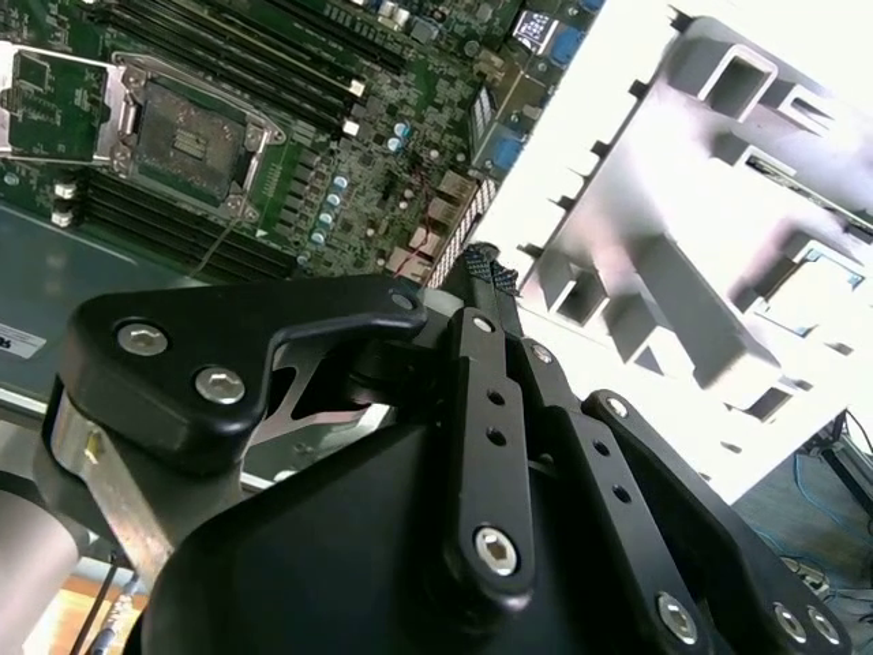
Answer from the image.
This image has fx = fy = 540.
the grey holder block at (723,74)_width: 5 cm
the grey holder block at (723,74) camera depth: 30 cm
